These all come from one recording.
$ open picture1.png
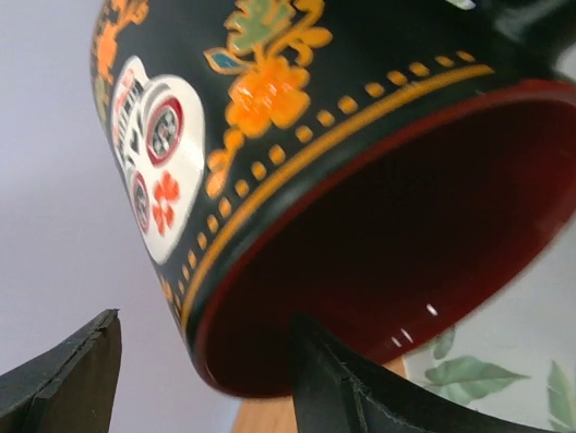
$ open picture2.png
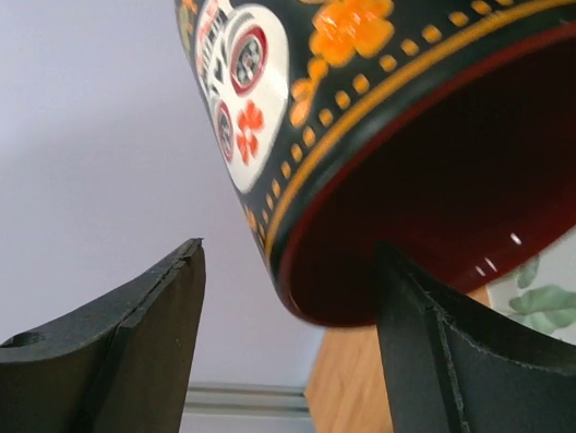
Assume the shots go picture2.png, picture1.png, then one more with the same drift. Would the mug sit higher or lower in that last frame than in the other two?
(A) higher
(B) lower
(B)
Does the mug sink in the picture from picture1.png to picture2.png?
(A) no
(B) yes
(A)
